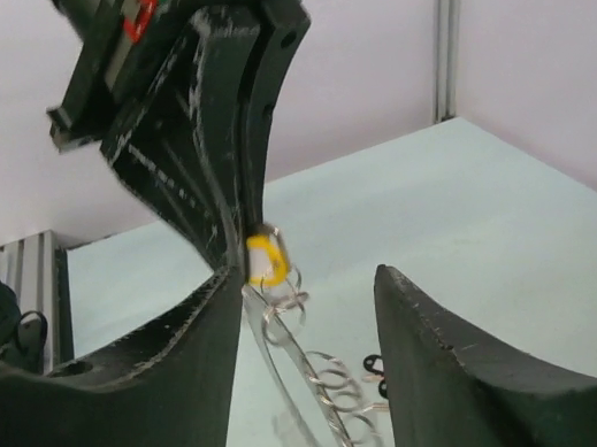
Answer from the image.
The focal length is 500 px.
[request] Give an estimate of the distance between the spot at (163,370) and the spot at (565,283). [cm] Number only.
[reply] 58.0
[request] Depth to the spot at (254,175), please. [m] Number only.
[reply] 0.207
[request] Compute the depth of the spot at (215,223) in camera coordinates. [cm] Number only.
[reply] 21.3
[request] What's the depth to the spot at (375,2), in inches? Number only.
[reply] 31.4
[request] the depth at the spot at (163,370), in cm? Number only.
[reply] 7.4
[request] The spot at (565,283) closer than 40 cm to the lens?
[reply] no
